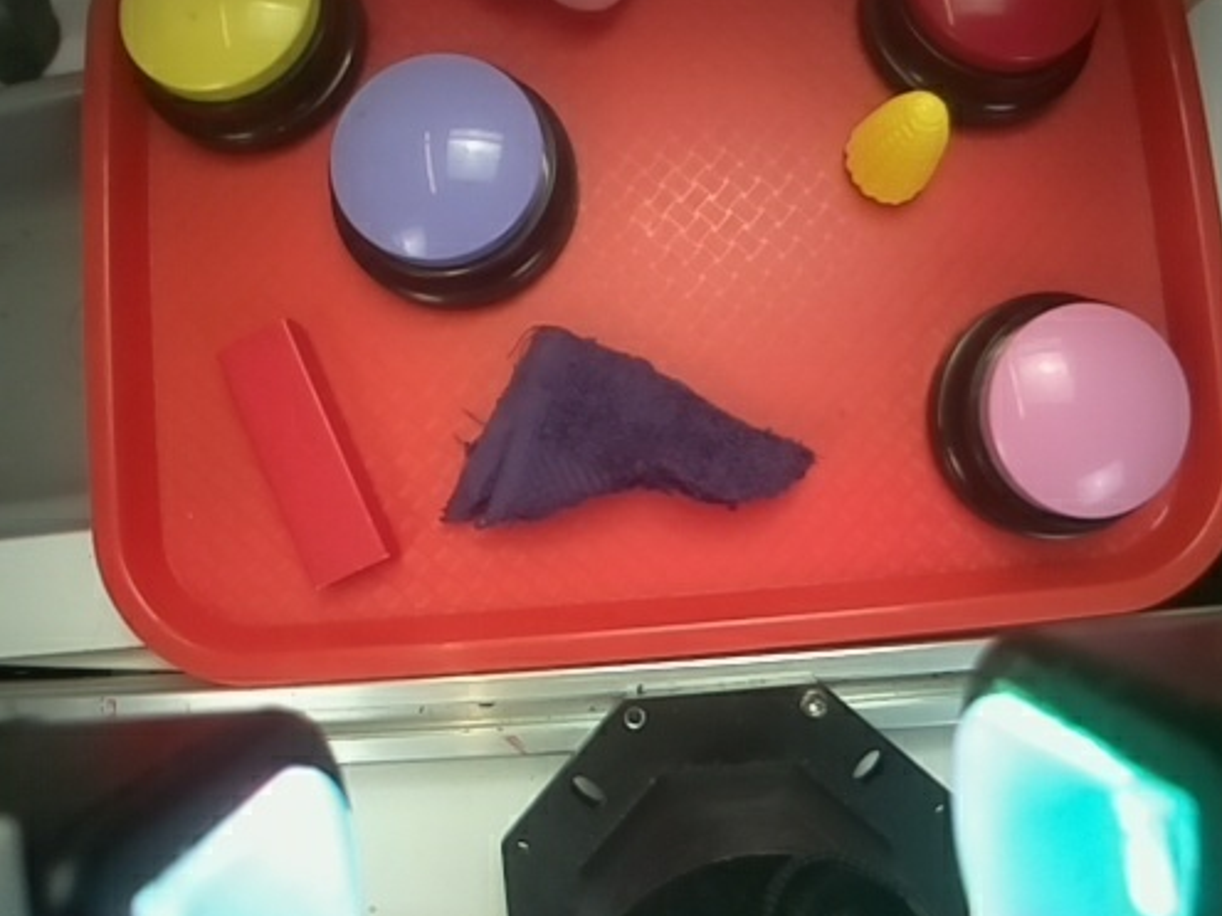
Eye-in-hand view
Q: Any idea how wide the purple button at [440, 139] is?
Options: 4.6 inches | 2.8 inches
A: 2.8 inches
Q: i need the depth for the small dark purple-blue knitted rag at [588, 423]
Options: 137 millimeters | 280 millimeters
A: 280 millimeters
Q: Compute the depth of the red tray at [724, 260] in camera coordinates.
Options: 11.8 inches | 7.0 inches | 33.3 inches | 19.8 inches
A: 11.8 inches
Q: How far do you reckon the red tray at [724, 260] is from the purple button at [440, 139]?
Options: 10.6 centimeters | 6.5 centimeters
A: 10.6 centimeters
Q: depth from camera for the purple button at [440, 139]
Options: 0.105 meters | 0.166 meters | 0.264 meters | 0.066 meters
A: 0.264 meters
